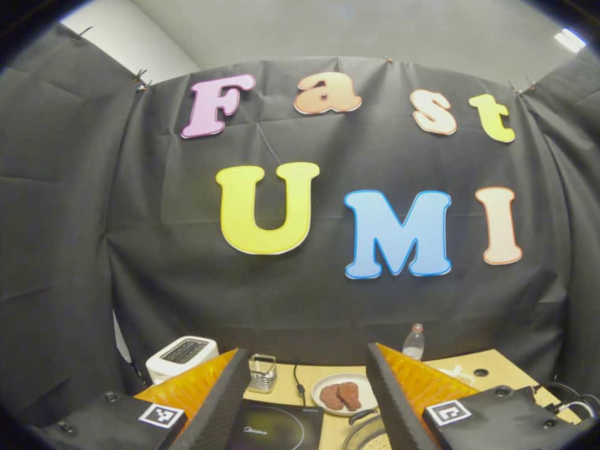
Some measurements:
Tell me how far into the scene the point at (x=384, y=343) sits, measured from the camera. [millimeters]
Approx. 723mm.
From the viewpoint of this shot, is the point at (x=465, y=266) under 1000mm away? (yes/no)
Yes.
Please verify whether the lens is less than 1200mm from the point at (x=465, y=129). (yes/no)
Yes.
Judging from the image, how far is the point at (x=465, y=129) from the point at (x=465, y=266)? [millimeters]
Approx. 581mm.
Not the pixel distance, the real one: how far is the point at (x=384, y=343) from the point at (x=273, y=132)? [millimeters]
Approx. 902mm.
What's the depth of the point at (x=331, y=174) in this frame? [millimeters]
Approx. 771mm.
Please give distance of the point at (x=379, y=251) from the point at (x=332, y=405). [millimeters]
Approx. 528mm.
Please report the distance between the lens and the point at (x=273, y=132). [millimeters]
Approx. 807mm.
